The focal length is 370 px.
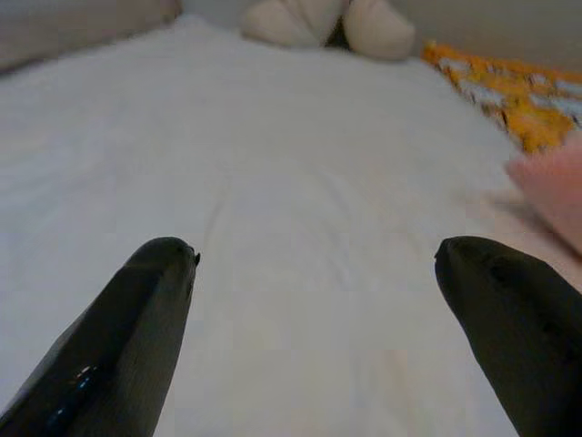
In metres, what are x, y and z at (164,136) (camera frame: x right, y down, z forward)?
(-0.155, -0.097, 0.452)

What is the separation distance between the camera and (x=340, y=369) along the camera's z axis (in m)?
0.231

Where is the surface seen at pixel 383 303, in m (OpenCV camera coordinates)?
(0.070, 0.067, 0.279)

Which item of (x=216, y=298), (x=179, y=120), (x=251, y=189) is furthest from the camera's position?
(x=179, y=120)

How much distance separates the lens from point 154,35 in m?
0.875

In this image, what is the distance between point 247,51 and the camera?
0.862 m

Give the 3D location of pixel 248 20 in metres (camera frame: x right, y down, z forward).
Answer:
(-0.110, -0.507, 0.958)

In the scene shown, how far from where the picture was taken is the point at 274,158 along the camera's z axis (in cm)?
44.3

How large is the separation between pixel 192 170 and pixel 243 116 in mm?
176

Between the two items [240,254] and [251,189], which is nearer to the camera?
[240,254]

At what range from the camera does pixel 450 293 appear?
0.320 feet

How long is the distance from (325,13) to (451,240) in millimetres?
993

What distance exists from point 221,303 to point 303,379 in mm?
76

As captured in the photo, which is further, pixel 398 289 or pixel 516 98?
pixel 516 98

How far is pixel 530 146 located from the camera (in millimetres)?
592

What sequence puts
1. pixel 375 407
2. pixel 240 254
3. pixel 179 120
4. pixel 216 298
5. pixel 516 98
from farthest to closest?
pixel 516 98
pixel 179 120
pixel 240 254
pixel 216 298
pixel 375 407

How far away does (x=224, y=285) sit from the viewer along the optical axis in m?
0.272

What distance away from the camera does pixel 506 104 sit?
0.755m

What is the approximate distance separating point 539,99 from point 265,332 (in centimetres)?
87.4

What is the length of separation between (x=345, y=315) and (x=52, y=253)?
22.0 centimetres

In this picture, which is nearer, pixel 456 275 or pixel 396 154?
pixel 456 275

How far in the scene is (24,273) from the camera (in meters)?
0.254

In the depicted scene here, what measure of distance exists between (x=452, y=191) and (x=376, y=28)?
661 mm
